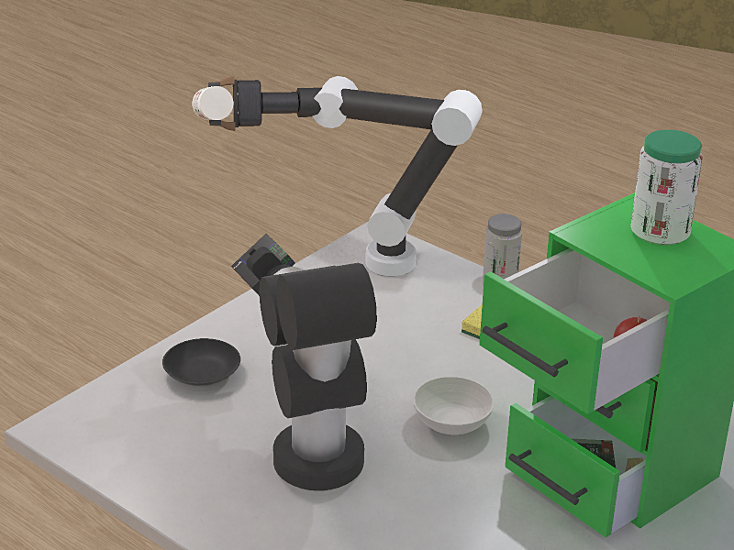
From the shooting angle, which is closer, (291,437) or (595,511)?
(595,511)

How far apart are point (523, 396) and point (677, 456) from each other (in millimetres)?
354

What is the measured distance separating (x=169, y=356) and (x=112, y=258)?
1877mm

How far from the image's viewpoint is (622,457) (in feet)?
7.405

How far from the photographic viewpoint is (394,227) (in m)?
2.662

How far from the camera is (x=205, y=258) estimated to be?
4285 millimetres

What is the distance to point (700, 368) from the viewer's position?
80.65 inches

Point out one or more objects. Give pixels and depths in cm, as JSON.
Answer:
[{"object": "bottle", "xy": [213, 103], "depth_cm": 257.5}, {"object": "bowl", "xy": [201, 361], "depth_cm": 246.7}]

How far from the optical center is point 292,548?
2.086 meters

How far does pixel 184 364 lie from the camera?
8.068 ft

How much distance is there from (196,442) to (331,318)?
0.412 metres

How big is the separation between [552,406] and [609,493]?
0.211 m

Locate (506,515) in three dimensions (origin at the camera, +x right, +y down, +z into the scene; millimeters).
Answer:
(208, 358, 2155)

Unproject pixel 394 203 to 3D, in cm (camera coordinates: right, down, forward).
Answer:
(5.1, -13.2, 265.2)

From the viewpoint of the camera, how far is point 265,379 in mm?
2435

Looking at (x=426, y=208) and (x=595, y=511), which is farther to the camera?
(x=426, y=208)

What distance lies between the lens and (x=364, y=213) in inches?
178.38
